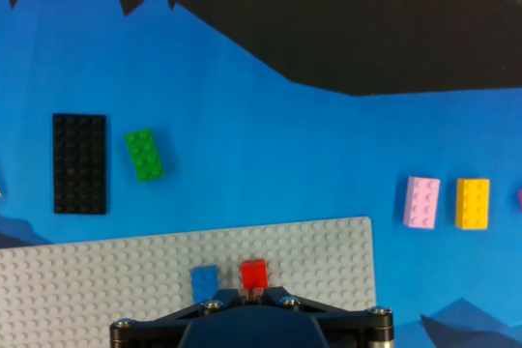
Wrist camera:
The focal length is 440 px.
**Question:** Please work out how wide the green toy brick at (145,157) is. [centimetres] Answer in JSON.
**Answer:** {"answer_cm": 1.7}

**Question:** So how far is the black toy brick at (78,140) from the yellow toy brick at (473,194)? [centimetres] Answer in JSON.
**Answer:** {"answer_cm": 25.4}

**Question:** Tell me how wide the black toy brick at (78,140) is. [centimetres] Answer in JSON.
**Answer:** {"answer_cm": 3.2}

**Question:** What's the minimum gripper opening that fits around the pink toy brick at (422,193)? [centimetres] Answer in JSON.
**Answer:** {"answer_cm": 2.0}

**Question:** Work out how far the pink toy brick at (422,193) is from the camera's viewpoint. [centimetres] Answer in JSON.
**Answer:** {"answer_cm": 28.0}

